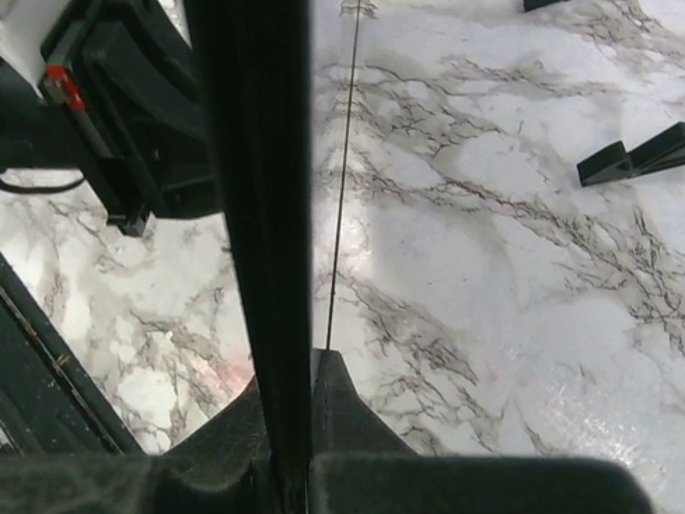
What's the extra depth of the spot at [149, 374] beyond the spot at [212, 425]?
Approx. 33.1 cm.
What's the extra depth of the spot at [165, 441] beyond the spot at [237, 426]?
Approx. 31.0 cm.
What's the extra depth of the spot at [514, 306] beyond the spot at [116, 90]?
Approx. 14.0 cm.
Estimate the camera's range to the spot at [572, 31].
Approx. 41.5 cm.
